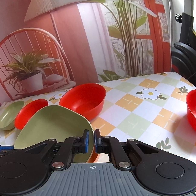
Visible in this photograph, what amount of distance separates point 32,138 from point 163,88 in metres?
0.368

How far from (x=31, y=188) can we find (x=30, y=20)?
1.763 feet

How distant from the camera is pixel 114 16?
383 millimetres

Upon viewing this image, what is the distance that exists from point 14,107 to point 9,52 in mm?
271

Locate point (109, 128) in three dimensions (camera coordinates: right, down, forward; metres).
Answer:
(0.026, 0.067, 0.245)

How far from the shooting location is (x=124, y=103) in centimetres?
29.6

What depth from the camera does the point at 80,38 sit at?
432mm

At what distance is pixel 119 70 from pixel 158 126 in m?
0.374

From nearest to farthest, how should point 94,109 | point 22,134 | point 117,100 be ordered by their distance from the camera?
point 22,134 < point 94,109 < point 117,100

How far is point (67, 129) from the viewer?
0.181 m

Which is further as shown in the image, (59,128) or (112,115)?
(112,115)

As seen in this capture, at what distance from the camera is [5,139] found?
0.272m

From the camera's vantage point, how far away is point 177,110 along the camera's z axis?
23.0 centimetres

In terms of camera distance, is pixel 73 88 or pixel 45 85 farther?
pixel 45 85

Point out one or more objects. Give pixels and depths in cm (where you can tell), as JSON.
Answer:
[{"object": "large green plate", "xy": [54, 126], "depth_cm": 18.8}, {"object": "checked flower-print cloth", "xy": [134, 108], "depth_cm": 27.4}, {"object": "small green dish", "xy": [9, 116], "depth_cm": 37.3}, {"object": "exercise bike", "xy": [190, 57]}]

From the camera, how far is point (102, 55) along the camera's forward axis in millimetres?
489

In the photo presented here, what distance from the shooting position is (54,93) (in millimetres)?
449

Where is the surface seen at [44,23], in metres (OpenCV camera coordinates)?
(-0.217, -0.316, 0.355)
